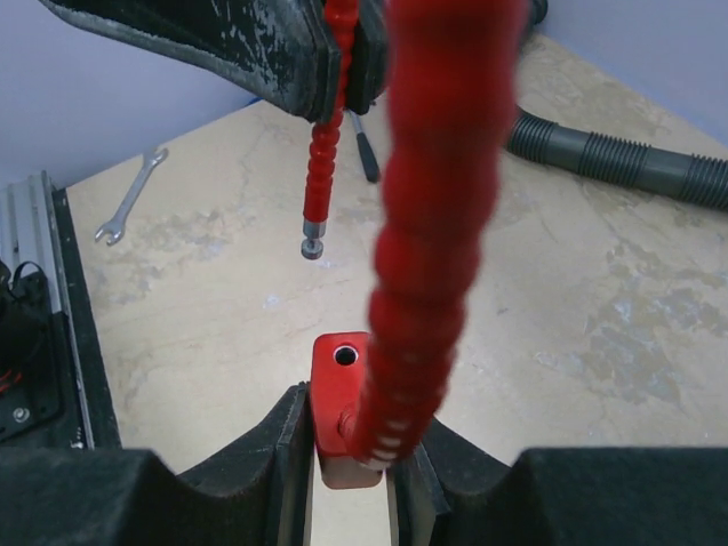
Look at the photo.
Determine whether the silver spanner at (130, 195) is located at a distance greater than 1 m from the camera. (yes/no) No
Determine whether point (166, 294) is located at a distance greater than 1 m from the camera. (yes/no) No
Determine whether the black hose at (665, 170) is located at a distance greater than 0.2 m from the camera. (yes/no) Yes
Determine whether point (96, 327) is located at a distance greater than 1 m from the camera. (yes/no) No
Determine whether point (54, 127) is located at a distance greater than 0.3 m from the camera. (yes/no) Yes
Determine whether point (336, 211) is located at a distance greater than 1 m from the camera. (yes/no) No
